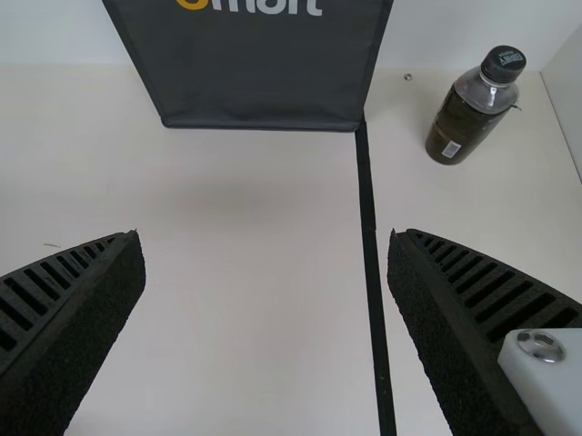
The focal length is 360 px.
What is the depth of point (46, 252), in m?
0.455
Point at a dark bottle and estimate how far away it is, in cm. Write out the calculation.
Position in the image: (473, 107)
Edge pixels: (428, 154), (522, 52)
Size in the image = √((522 - 428)² + (154 - 52)²) = 139 px
True size ≈ 16.6 cm
Distance from the camera = focal length · true size / size in the image = 360 · 16.6 / 139 = 43.0 cm
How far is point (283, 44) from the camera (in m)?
0.406
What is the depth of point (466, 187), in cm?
49.8
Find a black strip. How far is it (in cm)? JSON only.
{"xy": [368, 227], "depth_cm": 47.1}
